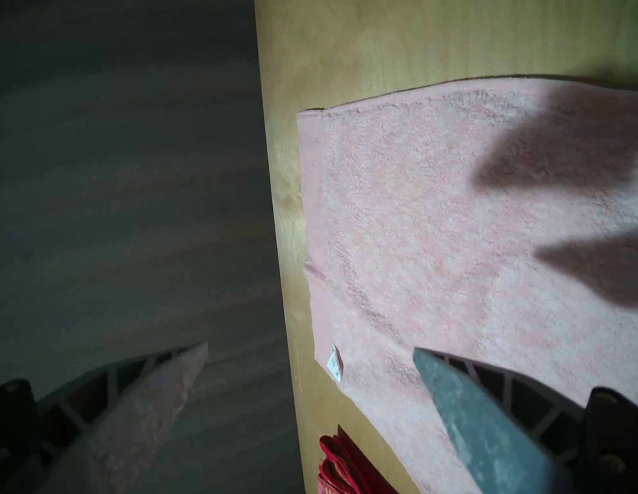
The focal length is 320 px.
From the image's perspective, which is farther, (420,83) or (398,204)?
(398,204)

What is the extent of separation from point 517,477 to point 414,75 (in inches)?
8.24

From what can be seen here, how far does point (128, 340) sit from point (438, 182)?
1.112 meters

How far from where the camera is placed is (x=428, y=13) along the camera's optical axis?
0.554 feet

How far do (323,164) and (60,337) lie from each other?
1046 mm

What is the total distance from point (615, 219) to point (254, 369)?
1309 mm

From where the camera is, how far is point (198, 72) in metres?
0.800

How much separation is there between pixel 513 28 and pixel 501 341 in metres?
0.163

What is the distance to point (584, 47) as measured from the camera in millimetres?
106

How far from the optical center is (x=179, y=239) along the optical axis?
3.102 feet

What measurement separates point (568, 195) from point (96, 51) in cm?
96.3

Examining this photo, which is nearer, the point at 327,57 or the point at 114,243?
the point at 327,57

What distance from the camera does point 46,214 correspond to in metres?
0.737

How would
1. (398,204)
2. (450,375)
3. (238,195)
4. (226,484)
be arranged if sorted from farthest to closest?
(226,484) → (238,195) → (398,204) → (450,375)

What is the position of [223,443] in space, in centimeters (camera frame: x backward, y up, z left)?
(-130.6, -88.9, 43.1)

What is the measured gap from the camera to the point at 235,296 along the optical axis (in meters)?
1.105

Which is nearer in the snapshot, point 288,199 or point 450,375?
point 450,375

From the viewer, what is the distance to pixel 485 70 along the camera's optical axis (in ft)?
0.497

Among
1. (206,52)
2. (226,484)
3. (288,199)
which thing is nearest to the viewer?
(288,199)

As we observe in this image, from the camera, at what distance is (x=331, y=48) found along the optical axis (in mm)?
260

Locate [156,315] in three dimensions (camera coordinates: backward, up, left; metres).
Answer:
(-0.992, -0.226, 0.539)

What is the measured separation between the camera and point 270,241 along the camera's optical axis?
3.594 ft

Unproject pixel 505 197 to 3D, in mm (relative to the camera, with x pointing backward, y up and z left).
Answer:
(-154, 25, -94)
